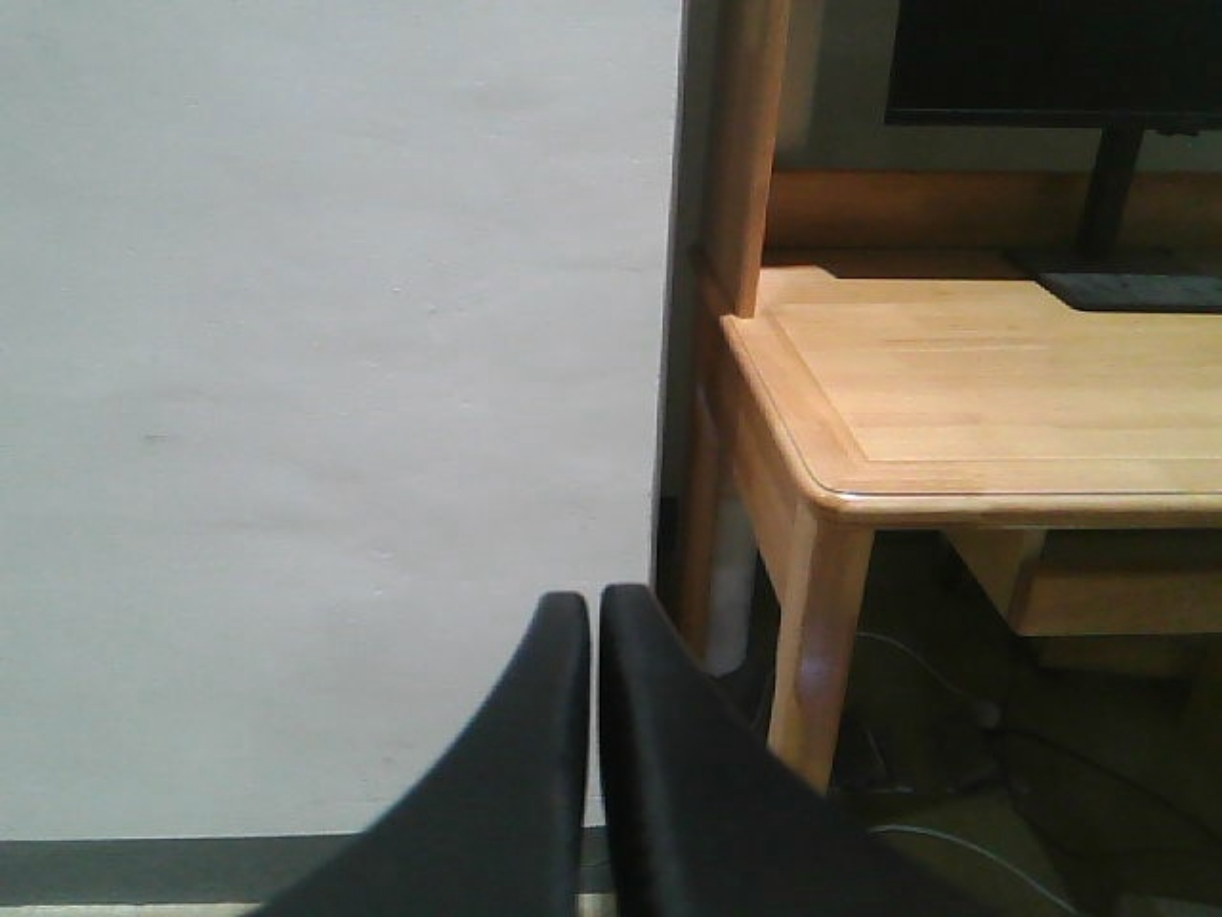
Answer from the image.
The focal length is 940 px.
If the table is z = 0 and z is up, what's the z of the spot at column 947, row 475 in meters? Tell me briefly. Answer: Its height is 0.000 m.
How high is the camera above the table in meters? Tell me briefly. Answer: It's 0.299 m up.
